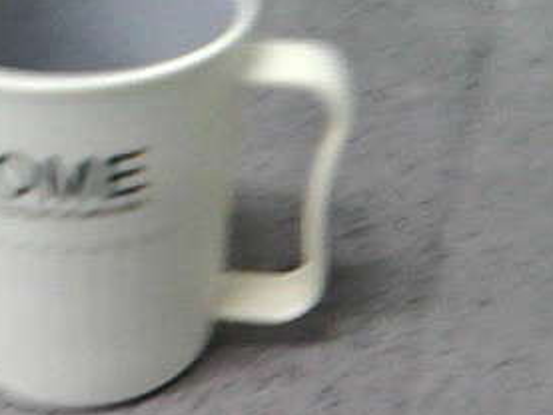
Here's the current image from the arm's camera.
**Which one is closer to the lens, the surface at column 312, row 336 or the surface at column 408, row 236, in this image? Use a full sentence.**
Between the surface at column 312, row 336 and the surface at column 408, row 236, the one closer to the camera is the surface at column 312, row 336.

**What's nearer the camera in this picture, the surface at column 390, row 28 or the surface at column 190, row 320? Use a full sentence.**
For the surface at column 390, row 28 versus the surface at column 190, row 320, closer to the camera is the surface at column 190, row 320.

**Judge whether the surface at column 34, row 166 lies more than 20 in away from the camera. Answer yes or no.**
No.

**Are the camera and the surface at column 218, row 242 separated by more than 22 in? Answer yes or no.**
No.

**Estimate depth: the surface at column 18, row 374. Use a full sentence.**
From where the picture was taken, the surface at column 18, row 374 is about 9.7 in away.

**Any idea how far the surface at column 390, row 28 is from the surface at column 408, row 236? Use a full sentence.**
The Euclidean distance from the surface at column 390, row 28 to the surface at column 408, row 236 measures 6.2 in.

